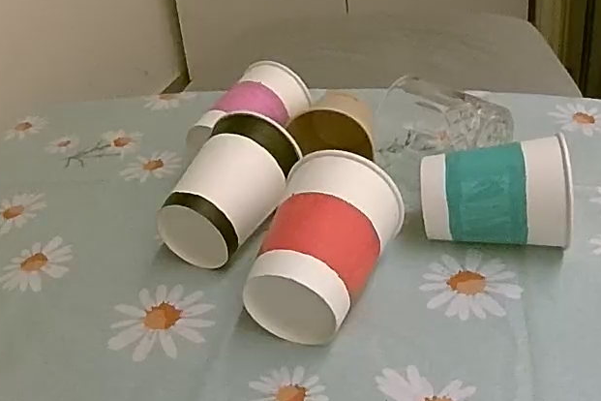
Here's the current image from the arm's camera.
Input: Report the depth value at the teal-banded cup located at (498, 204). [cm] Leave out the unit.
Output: 33.9
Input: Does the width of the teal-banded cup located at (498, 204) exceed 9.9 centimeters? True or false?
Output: false
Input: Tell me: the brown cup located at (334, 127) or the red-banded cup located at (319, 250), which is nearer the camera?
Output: red-banded cup
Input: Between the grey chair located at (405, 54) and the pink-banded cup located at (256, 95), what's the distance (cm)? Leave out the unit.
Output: 40.8
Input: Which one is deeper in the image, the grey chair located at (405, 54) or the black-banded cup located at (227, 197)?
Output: grey chair
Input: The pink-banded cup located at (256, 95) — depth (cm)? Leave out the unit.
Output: 45.6
